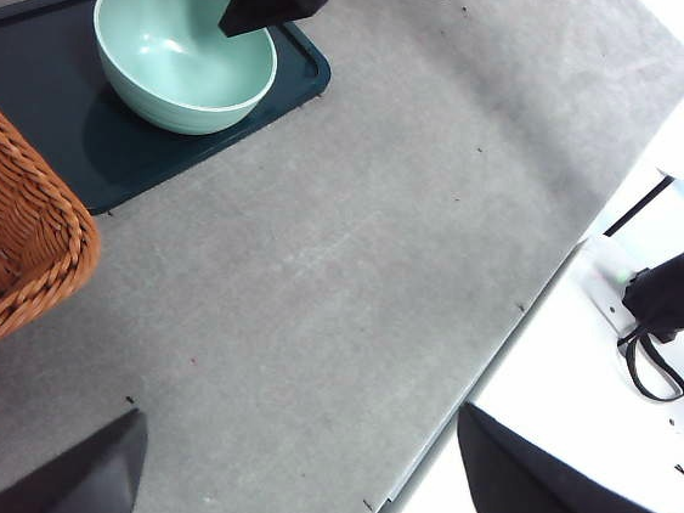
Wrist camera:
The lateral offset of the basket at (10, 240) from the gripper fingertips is 16.5 cm left.
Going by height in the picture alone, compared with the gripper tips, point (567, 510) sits lower.
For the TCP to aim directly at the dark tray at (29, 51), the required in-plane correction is 19.1 cm left and 9.1 cm up.
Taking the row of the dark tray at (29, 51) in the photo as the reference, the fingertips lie below it.
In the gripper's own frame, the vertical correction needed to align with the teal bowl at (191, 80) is 7.2 cm up.
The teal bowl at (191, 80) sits 36.7 cm from the gripper's fingertips.
